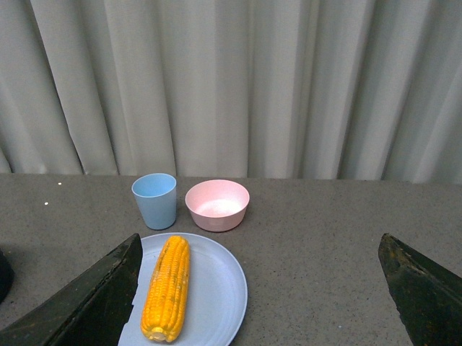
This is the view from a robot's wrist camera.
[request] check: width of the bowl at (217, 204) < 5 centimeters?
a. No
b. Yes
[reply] a
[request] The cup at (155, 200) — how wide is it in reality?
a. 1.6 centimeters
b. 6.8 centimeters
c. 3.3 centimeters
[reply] b
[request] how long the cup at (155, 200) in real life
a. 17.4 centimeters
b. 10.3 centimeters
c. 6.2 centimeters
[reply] b
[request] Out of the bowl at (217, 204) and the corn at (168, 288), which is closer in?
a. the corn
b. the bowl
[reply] a
